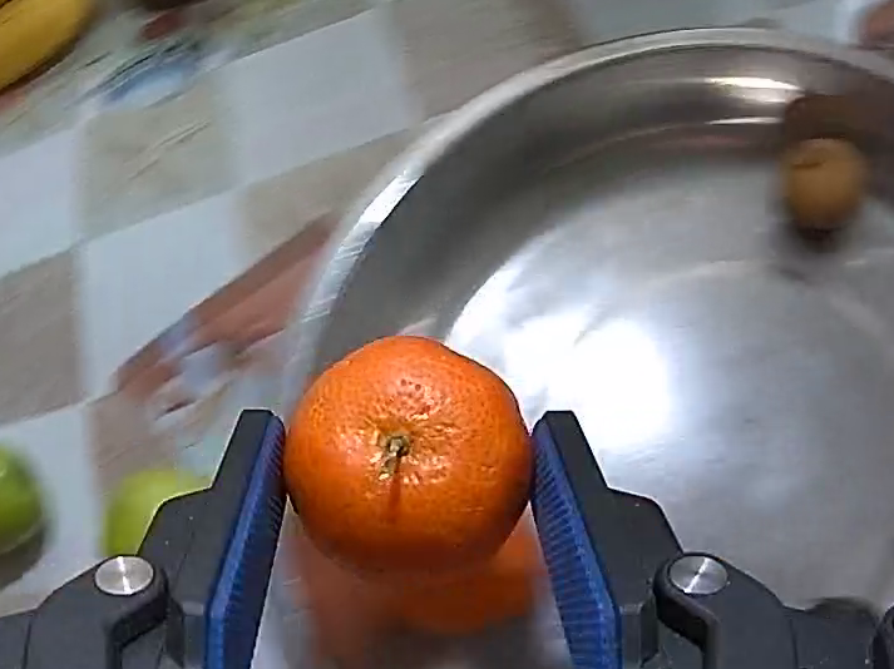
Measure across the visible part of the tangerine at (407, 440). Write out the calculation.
Physical size: about 3.7 cm
Edge pixels: (407, 336), (407, 574)
Size in pixels = 574 - 336 = 238 px
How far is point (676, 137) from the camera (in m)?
0.221
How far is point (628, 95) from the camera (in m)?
0.217
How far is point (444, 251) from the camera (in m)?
0.220
